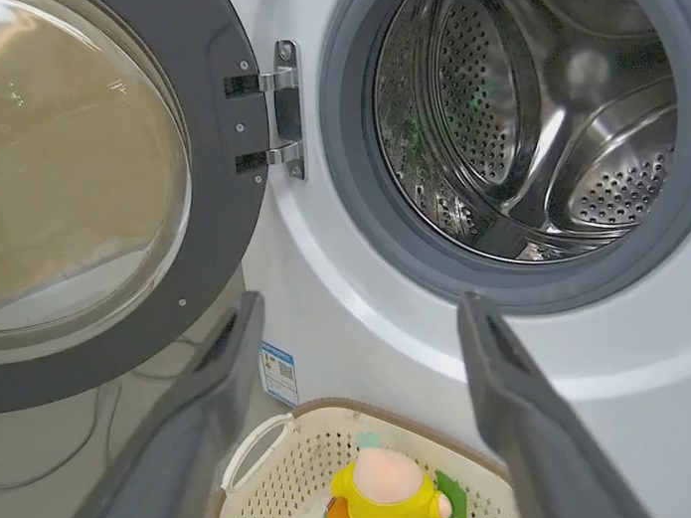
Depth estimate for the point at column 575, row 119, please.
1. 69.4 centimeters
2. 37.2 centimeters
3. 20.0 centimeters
1.
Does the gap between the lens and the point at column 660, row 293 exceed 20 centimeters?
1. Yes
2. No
1.
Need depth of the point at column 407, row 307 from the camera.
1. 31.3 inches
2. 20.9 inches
2.
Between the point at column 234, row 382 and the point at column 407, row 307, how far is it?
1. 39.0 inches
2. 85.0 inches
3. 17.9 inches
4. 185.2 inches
3.
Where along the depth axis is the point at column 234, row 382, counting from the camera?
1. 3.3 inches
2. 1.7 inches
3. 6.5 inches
1.
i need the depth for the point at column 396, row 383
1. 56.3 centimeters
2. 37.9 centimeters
1.
